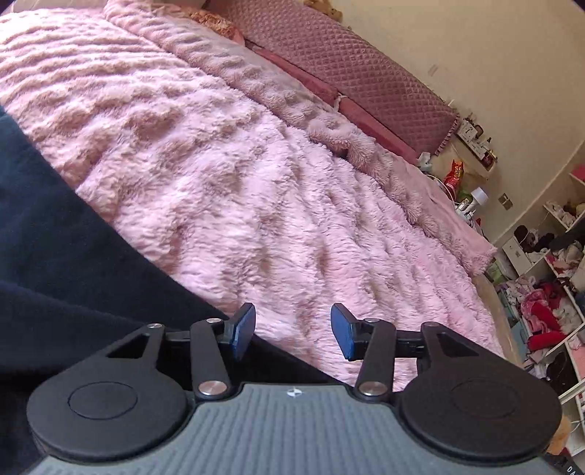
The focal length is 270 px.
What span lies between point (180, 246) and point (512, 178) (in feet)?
9.032

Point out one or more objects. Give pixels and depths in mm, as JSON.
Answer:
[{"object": "fluffy pink blanket", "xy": [256, 205], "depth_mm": 310}, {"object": "quilted mauve headboard", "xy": [351, 69], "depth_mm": 1583}]

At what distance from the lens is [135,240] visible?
0.621ft

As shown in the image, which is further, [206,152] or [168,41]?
[168,41]

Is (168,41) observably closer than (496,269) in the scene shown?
Yes

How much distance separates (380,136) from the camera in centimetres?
147.1

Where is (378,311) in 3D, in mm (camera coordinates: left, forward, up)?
(-93, 282, -74)

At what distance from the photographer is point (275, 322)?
0.210 meters

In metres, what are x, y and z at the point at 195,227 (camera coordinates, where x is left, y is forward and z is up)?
(0.088, 0.237, 0.014)

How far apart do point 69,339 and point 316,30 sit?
6.885 feet

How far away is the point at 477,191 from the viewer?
1293 mm

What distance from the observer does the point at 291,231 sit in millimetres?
311

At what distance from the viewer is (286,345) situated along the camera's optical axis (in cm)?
19.7

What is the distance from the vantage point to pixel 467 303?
0.492 m

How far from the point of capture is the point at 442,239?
70.3 cm

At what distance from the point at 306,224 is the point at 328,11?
214.0cm

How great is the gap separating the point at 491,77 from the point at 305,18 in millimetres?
1568

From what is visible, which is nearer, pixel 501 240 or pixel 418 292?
pixel 418 292
